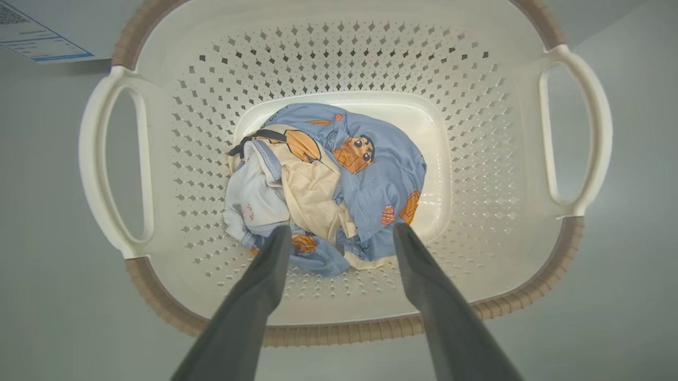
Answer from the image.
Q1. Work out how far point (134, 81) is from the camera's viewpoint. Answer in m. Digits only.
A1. 0.143

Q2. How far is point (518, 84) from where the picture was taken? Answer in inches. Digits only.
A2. 7.2

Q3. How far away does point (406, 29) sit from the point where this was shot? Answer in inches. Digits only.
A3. 7.3

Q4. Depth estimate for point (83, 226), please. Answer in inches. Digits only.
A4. 10.3

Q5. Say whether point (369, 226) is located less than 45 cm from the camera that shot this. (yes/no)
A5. Yes.

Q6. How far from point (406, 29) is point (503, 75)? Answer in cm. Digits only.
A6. 8.0

